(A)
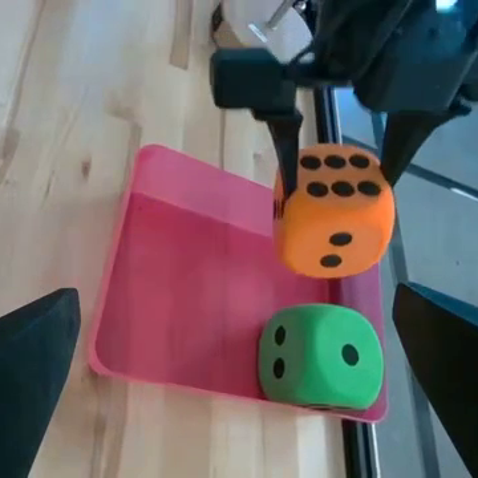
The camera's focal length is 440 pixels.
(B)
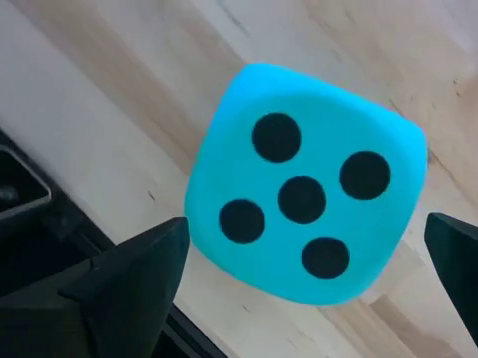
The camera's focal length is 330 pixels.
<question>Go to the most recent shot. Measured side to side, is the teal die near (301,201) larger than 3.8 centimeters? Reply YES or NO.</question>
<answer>YES</answer>
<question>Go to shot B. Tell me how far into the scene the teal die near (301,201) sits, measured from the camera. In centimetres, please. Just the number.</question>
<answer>11.8</answer>
